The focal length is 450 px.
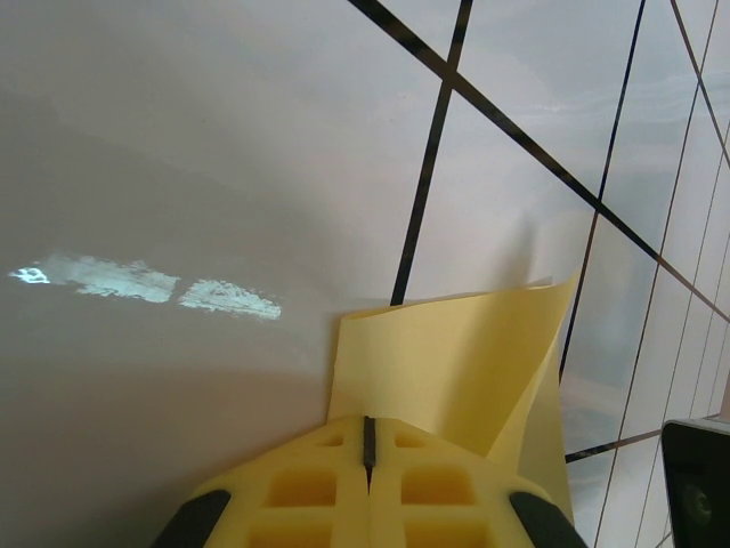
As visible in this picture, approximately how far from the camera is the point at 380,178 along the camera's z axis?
3.49 inches

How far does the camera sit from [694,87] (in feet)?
0.767

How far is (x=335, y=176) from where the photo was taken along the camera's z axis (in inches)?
3.18

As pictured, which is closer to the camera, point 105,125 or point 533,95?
point 105,125

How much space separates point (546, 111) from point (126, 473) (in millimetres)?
133

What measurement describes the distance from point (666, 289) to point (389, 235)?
0.780 ft

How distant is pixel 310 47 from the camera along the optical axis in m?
0.073

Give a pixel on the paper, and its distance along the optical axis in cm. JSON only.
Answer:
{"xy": [457, 365], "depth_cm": 11.4}

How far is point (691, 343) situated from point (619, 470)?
0.149 meters

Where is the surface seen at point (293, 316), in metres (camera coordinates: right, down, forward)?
(-0.012, 0.007, 0.079)

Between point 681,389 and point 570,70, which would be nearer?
point 570,70

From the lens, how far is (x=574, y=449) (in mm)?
191

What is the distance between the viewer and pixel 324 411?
0.087 metres

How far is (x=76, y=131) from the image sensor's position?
53 millimetres

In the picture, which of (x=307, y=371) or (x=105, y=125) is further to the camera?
(x=307, y=371)

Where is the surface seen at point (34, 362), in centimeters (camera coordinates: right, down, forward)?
(-4.0, 1.0, 5.4)

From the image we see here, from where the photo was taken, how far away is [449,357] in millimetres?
111

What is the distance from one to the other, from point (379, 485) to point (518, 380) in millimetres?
88
